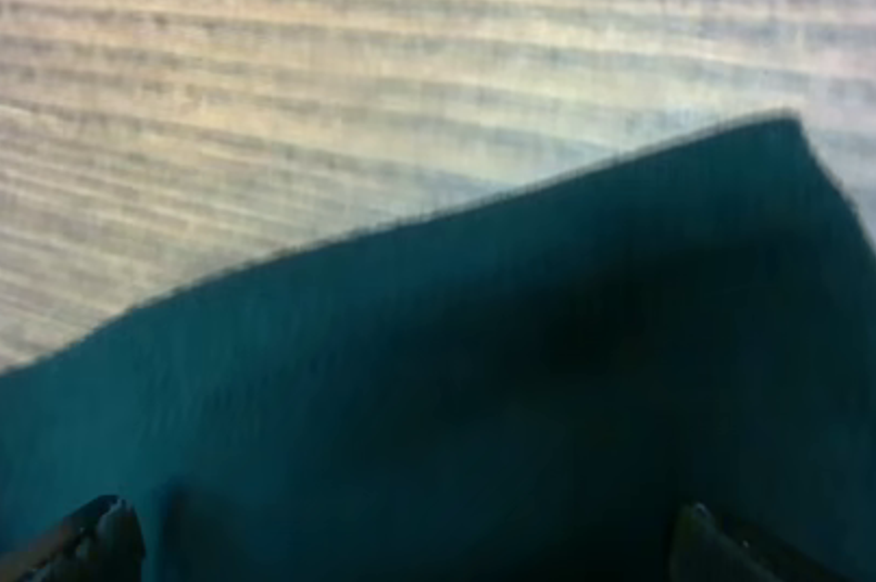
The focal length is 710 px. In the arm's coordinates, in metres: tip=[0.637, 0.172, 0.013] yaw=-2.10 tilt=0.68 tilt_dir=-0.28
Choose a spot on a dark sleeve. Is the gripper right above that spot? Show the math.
Dark sleeve: pixel (479, 370)
Where the gripper would land: (419, 527)
Offset right in the image ≈ 0.009 m
Offset up in the image ≈ 0.024 m
Image right, in the arm's axes = (cos(yaw), sin(yaw)) = (cos(-2.10), sin(-2.10)) = (-0.505, -0.863)
Image up, in the arm's axes = (-sin(yaw), cos(yaw)) = (0.863, -0.505)
Move = offset right × image right + offset up × image up = 0.009 × (-0.505, -0.863) + 0.024 × (0.863, -0.505) = (0.016, -0.020) m
Target = tip + move = (0.637, 0.172) + (0.016, -0.020) = (0.653, 0.152) m
Length of the move = √(0.016² + (-0.020)²) = 0.026 m
Lined up (within 0.02 m)? 0.026 ≥ 0.02, so no
